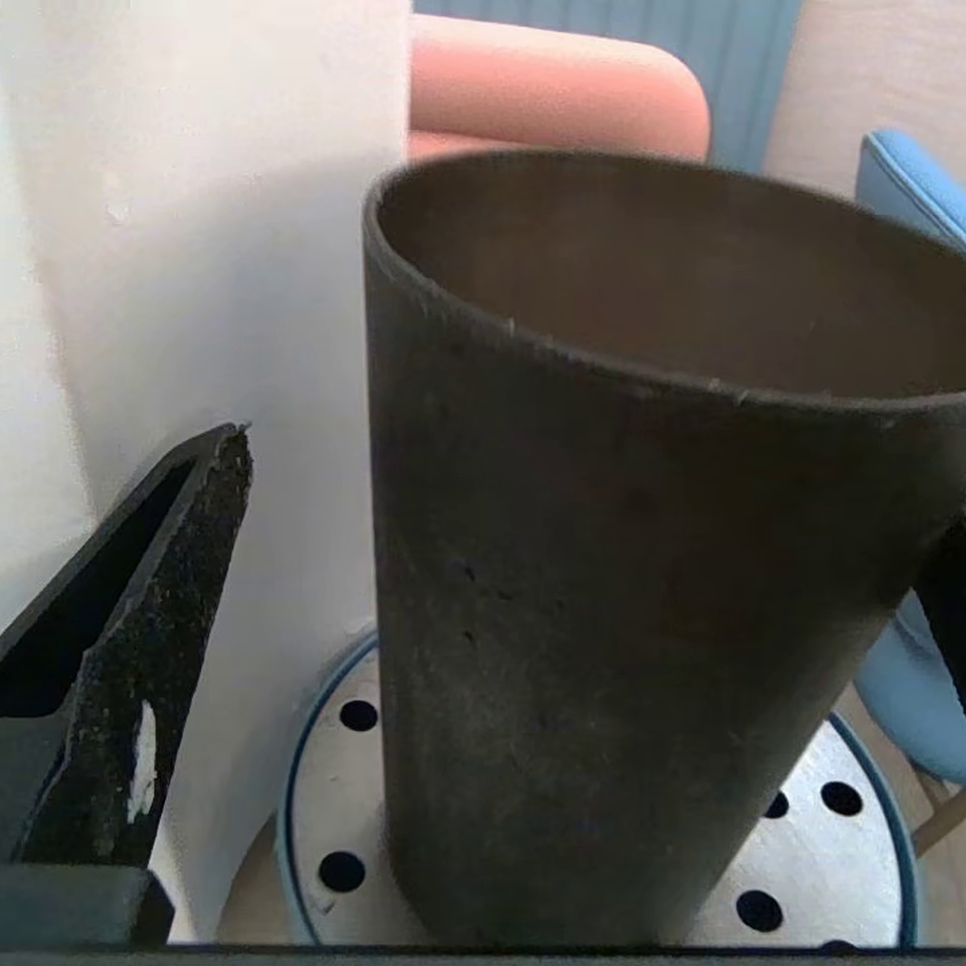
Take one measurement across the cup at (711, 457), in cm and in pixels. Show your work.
True span ≈ 11.1 cm
Edges: (703, 165), (723, 872)
Span in pixels = √((723 − 703)² + (872 − 165)²) = 707 px
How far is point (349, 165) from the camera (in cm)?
14.8
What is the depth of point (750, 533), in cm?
8.4
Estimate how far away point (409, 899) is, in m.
0.159
